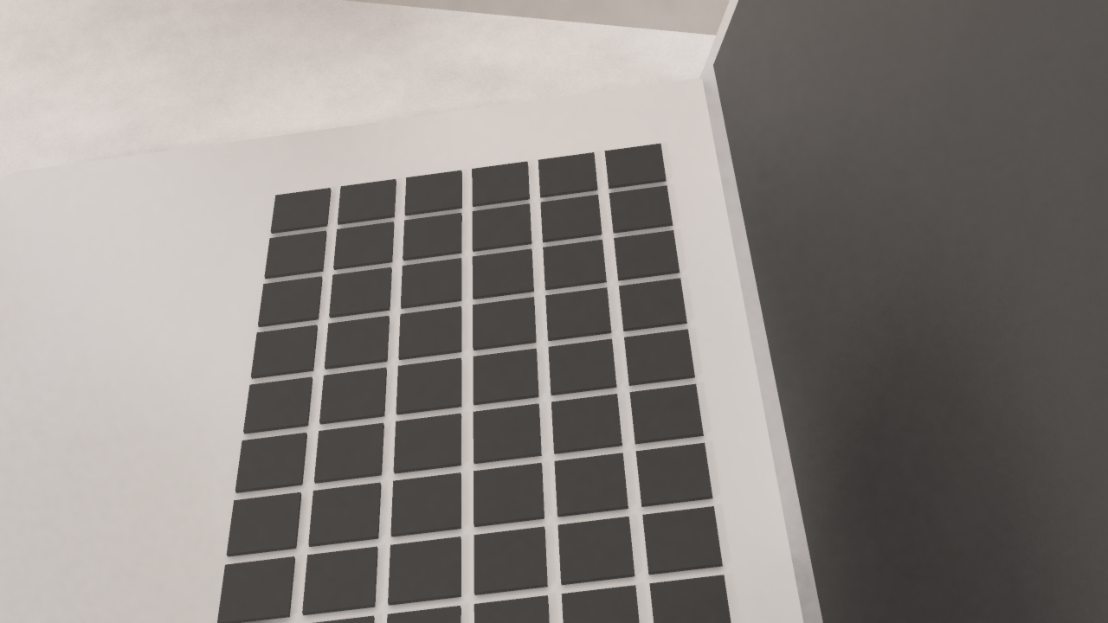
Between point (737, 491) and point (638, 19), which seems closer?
point (737, 491)

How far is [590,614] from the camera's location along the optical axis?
34.2cm

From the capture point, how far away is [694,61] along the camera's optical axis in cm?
50.4

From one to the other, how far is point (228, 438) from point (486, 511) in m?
0.072

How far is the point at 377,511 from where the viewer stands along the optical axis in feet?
1.216

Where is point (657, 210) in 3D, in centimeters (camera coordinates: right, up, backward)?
(2.8, 2.7, -43.4)

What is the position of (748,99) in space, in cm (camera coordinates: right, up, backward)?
(5.1, 5.6, -42.8)

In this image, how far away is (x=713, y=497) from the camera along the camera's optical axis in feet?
1.185

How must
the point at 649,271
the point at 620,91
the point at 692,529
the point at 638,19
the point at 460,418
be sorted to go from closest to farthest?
the point at 692,529
the point at 460,418
the point at 649,271
the point at 620,91
the point at 638,19

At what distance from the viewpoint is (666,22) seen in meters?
0.595

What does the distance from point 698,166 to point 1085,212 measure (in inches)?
8.03

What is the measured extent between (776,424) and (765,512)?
0.075 feet

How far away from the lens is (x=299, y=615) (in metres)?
0.353

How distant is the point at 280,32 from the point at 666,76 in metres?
0.139

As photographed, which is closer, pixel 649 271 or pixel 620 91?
pixel 649 271

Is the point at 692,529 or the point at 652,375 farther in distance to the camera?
the point at 652,375

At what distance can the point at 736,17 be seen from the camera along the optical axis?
45.1cm

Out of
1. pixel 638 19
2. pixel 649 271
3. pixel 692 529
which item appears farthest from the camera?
pixel 638 19

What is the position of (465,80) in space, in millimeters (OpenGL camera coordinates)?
(-28, 73, -514)

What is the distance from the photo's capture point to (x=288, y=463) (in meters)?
0.385

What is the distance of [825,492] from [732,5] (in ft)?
0.579

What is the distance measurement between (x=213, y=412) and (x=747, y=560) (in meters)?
0.141

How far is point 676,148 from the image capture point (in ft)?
1.491
